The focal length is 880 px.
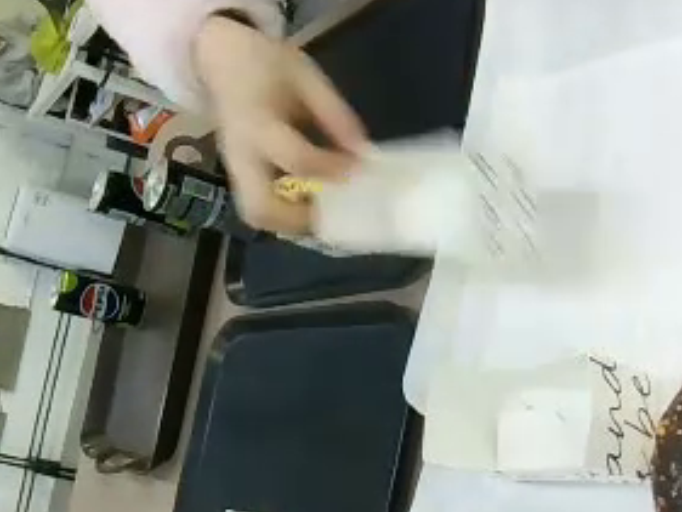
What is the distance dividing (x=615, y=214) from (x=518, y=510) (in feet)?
0.504

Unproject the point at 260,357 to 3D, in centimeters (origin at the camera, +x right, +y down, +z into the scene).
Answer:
(-6.6, 8.4, 72.8)

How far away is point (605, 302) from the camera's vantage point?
0.419 m

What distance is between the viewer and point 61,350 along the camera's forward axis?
156.74 inches

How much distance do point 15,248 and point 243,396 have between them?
337.0 cm

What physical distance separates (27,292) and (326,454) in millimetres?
3666

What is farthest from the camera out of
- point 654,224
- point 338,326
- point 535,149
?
point 338,326

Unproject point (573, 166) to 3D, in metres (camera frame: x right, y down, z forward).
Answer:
(0.125, -0.050, 0.464)

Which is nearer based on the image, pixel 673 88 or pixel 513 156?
pixel 673 88

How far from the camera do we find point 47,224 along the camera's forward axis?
3.845m

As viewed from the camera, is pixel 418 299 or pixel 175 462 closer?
pixel 418 299

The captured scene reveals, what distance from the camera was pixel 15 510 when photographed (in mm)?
3763

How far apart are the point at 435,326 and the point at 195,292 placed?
438mm

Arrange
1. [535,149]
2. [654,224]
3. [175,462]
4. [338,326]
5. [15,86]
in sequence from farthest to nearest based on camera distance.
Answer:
1. [15,86]
2. [175,462]
3. [338,326]
4. [535,149]
5. [654,224]

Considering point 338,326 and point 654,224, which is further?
point 338,326

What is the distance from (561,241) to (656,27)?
12.4 centimetres

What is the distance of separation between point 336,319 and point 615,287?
26.6 cm

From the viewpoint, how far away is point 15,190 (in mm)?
4002

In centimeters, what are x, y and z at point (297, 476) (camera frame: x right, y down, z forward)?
(-3.0, 16.0, 62.8)

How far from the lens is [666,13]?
0.431m

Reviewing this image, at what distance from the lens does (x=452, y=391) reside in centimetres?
44.7

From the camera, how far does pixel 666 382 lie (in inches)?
14.72

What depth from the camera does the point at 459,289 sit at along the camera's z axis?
481 mm
